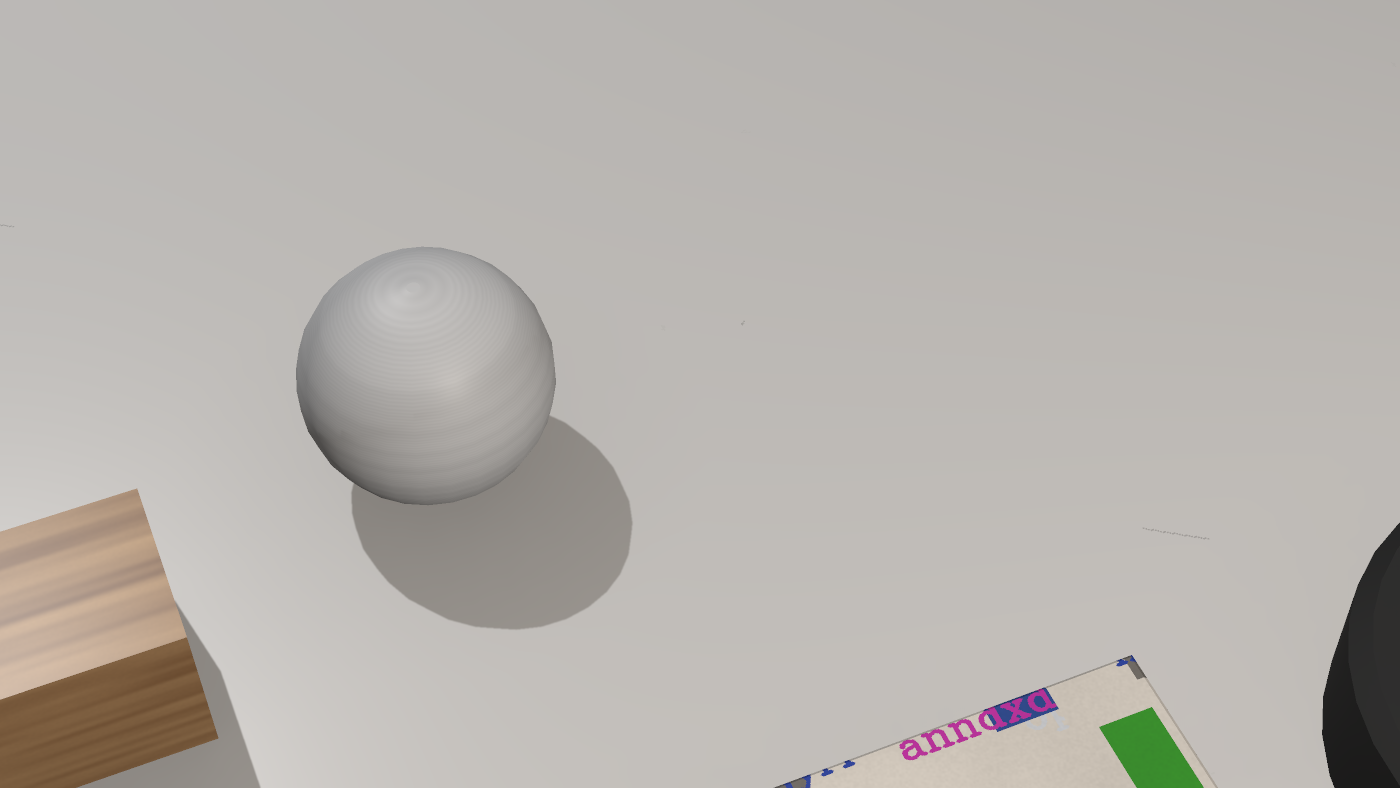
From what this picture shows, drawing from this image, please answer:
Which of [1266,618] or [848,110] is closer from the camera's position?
[1266,618]

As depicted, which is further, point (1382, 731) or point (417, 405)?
point (417, 405)

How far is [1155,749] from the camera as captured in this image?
1.434ft

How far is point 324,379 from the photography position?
492 mm

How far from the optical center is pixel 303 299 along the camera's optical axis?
1.861ft

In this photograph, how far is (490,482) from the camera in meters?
0.51

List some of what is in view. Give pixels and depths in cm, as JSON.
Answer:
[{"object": "ball", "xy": [425, 376], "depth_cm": 48.4}]

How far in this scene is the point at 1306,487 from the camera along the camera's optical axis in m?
0.53

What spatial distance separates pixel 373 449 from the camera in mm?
491

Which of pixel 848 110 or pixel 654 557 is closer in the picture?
pixel 654 557

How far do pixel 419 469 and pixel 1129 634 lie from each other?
15.6cm

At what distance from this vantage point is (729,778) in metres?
0.48

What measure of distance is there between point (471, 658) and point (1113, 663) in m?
0.14

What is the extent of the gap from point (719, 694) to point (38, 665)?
139 millimetres

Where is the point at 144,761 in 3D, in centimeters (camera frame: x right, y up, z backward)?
(-11.5, -7.6, -48.1)

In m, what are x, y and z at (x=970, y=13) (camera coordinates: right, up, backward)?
(0.074, 0.104, -0.634)

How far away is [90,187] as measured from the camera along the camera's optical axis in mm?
594

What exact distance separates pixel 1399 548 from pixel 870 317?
0.472 feet
